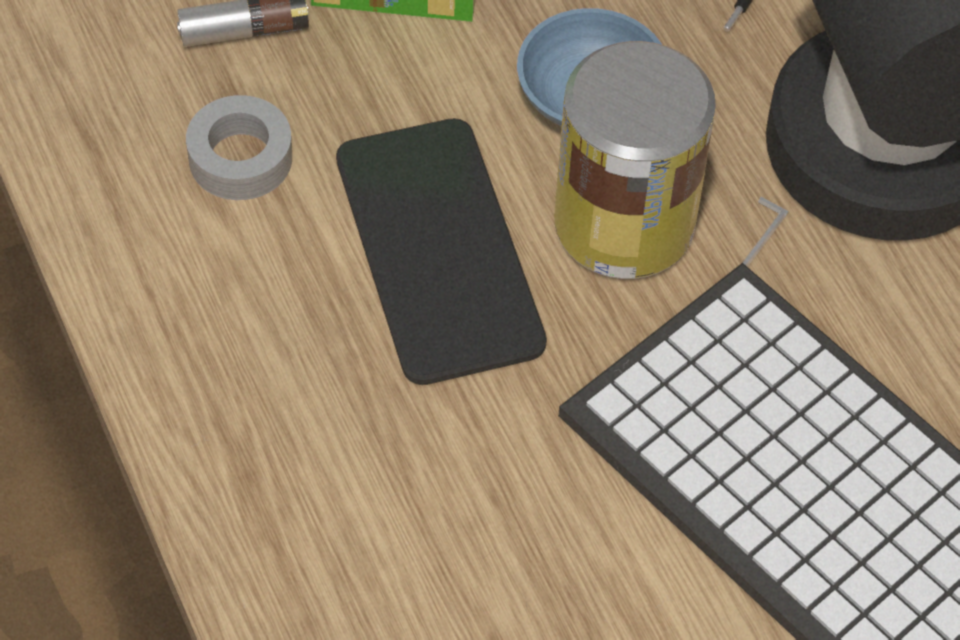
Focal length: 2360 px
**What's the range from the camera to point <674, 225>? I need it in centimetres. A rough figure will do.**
approx. 119 cm

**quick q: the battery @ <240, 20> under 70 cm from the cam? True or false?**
false

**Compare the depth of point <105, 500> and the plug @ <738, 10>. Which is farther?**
point <105, 500>

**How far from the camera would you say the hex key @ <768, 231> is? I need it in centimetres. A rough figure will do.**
approx. 124 cm

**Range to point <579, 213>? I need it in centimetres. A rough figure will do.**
approx. 119 cm

